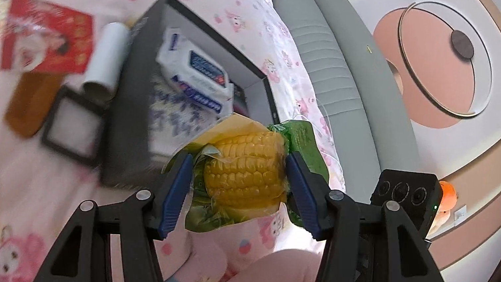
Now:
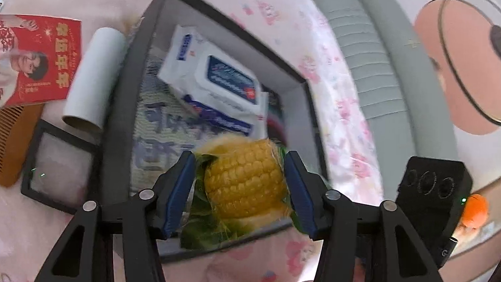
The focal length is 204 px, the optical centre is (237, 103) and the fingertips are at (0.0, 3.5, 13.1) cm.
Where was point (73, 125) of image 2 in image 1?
[89, 93]
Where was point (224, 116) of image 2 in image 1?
[202, 95]
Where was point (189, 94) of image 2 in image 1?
[177, 75]
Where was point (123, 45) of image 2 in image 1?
[129, 37]
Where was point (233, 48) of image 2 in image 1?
[208, 47]
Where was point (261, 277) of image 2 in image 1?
[238, 245]
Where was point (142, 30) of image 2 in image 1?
[146, 29]
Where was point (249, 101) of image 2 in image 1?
[220, 84]
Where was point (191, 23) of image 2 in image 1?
[178, 26]
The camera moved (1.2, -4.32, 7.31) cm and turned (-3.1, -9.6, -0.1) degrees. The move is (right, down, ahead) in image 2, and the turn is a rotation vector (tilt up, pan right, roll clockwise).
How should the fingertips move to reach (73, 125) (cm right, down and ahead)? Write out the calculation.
Same point in image 1: (89, 93)
Lens distortion: too large to triangulate
Estimated depth ≈ 13.6 cm
Right of the camera ≈ -14.4 cm
Down from the camera ≈ 1.9 cm
Offset = (right, down, depth) - fingertips = (-14.4, 1.9, 13.6) - (0.0, 3.5, 13.1) = (-14.4, -1.6, 0.5) cm
Between the fingers? no
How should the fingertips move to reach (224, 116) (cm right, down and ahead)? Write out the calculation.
Same point in image 1: (202, 95)
Lens distortion: small
Corrected for the turn = (202, 95) rotated by (3.1, 9.6, 0.1) degrees = (236, 84)
Shift in y = 84 - 116 = -32 px
Pixels from centre = 84 - 103 = -19 px
Depth = (focal length · move down - pixels from centre · move ahead) / shift = (204 · (-4.32) - (-19) · 7.31) / (-32) = (-881.28 - (-138.89)) / (-32) = -742.39 / (-32) = 23.2 cm
Right of the camera = (x - centre x) · depth / focal length = (224 - 237) · 23.2 / 204 = -1.5 cm
Down from the camera = (y - centre y) · depth / focal length = (116 - 103) · 23.2 / 204 = 1.5 cm
Offset = (right, down, depth) - fingertips = (-1.5, 1.5, 23.2) - (0.0, 3.5, 13.1) = (-1.5, -2.0, 10.1) cm
Between the fingers? no
